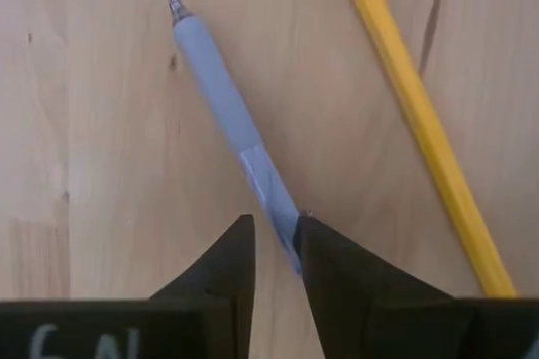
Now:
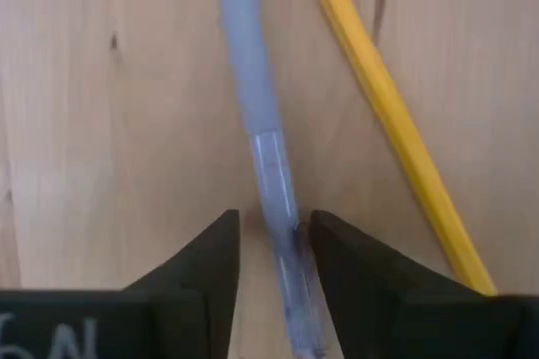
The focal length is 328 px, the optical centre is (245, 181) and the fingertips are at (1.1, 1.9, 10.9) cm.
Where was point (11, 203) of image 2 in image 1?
[67, 201]
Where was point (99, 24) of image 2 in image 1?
[160, 46]
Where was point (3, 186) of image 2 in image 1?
[60, 185]
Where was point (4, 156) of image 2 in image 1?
[66, 159]
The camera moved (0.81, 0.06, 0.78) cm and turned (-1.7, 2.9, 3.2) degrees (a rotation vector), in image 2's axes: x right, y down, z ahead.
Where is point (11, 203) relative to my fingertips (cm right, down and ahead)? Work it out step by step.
In image 1: (67, 201)
Lens distortion: small
With the camera's turn undone = (67, 201) rotated by (1.7, -2.9, -3.2) degrees = (46, 202)
Disparity in x = 46 - 11 = 35 px
Pixels from centre = 46 - 245 = -199 px
Depth = (focal length * move right - pixels from centre * move ahead) / disparity = (328 * 0.81 - (-199) * 0.78) / 35 = (265.68 - (-155.22)) / 35 = 420.9 / 35 = 12.0 cm
Right of the camera = (x - centre x) * depth / focal length = (11 - 245) * 12.0 / 328 = -8.6 cm
Down from the camera = (y - centre y) * depth / focal length = (203 - 181) * 12.0 / 328 = 0.8 cm
Offset = (right, down, depth) - fingertips = (-8.6, 0.8, 12.0) - (1.1, 1.9, 10.9) = (-9.7, -1.1, 1.1) cm
Between the fingers? no
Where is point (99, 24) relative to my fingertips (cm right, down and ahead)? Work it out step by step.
In image 1: (160, 46)
Lens distortion: small
With the camera's turn undone = (160, 46) rotated by (1.7, -2.9, -3.2) degrees = (133, 38)
Disparity in x = 133 - 99 = 34 px
Pixels from centre = 133 - 245 = -112 px
Depth = (focal length * move right - pixels from centre * move ahead) / disparity = (328 * 0.81 - (-112) * 0.78) / 34 = (265.68 - (-87.36)) / 34 = 353.04 / 34 = 10.4 cm
Right of the camera = (x - centre x) * depth / focal length = (99 - 245) * 10.4 / 328 = -4.6 cm
Down from the camera = (y - centre y) * depth / focal length = (24 - 181) * 10.4 / 328 = -5.0 cm
Offset = (right, down, depth) - fingertips = (-4.6, -5.0, 10.4) - (1.1, 1.9, 10.9) = (-5.7, -6.9, -0.5) cm
Between the fingers? no
